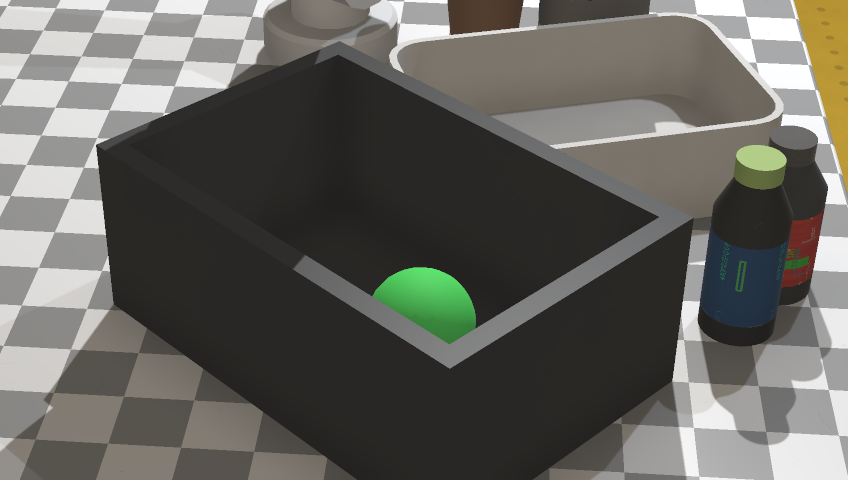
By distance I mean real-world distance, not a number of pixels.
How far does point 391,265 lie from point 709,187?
0.232 m

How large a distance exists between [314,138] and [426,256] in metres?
0.111

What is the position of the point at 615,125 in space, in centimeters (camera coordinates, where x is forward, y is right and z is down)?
(125.7, 14.7, -8.8)

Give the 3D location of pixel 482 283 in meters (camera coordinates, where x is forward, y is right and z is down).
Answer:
(1.081, 0.039, 0.029)

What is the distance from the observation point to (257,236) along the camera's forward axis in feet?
3.001

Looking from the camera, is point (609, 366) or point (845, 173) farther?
point (845, 173)

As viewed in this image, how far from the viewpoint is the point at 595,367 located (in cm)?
92.8

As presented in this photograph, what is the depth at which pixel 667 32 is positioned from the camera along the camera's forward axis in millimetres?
1269

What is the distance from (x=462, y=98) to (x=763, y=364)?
35.0 cm

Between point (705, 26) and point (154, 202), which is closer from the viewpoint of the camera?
point (154, 202)

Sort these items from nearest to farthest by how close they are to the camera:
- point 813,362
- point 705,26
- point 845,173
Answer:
1. point 813,362
2. point 705,26
3. point 845,173

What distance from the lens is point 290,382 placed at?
93.8cm

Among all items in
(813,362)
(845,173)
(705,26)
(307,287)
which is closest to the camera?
(307,287)

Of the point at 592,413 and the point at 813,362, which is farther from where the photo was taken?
the point at 813,362

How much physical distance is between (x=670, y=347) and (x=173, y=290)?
0.302 m

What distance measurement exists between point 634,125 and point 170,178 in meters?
0.431

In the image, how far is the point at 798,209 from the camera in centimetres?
103.0

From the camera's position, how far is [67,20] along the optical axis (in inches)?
54.92

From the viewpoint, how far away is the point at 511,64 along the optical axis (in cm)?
124.9

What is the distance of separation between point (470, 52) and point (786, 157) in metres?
0.298

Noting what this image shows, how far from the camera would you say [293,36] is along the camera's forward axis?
1303 mm

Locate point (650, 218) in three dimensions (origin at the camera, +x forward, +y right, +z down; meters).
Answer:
(0.944, 0.130, -0.012)

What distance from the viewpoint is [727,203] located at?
0.995 meters
